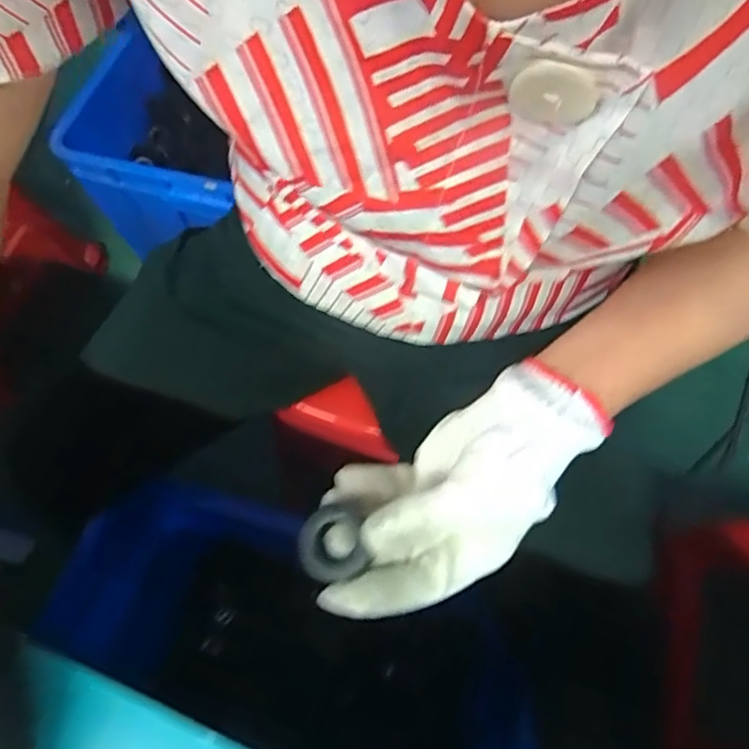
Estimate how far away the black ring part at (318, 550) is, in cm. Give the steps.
Edges: (333, 503), (333, 583)
True span ≈ 4.1 cm
Span in the image = 583 − 503 = 80 px
Focal length ≈ 580 px
Depth = focal length × true span / span in the image = 580 × 4.1 / 80 = 29.7 cm
